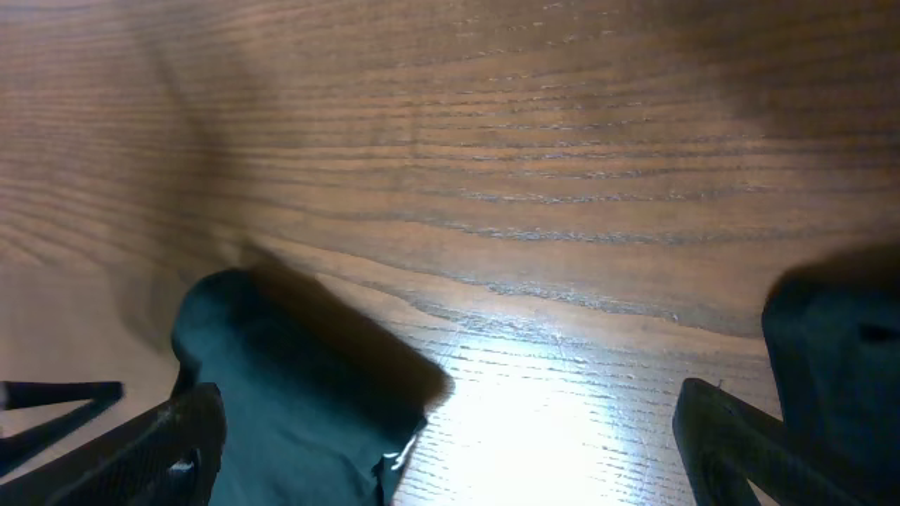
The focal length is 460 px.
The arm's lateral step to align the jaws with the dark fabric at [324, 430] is 6.4 cm left.
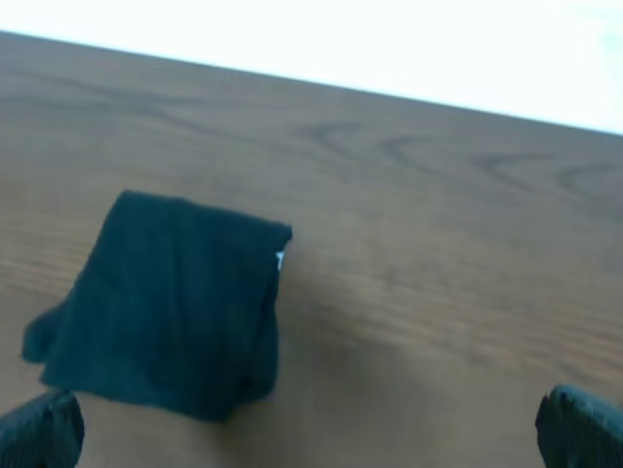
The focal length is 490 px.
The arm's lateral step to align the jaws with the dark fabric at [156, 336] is 11.2 cm left.
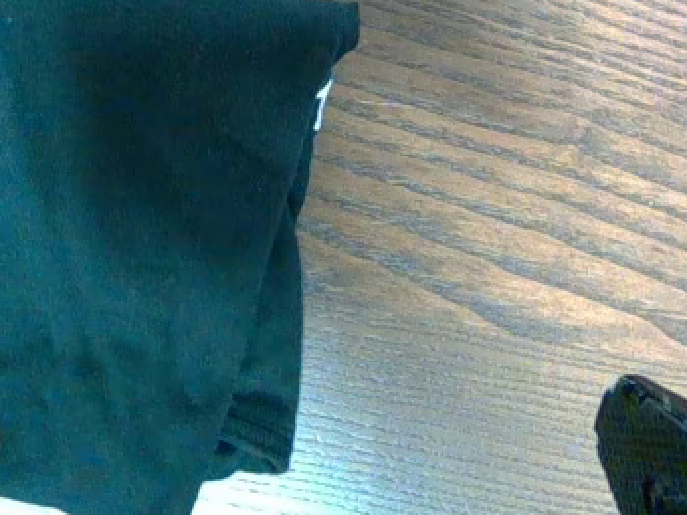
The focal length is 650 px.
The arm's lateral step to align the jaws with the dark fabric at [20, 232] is 7.8 cm left.
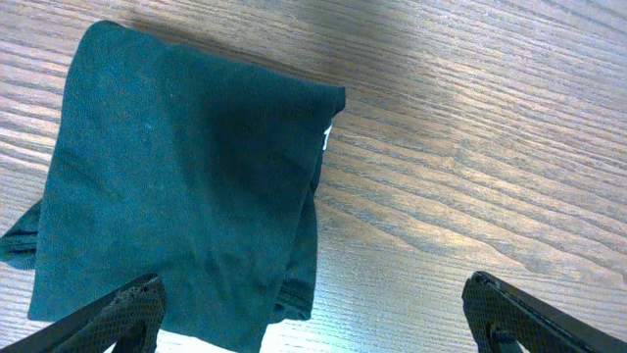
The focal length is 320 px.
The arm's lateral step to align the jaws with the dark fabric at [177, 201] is 7.8 cm left.
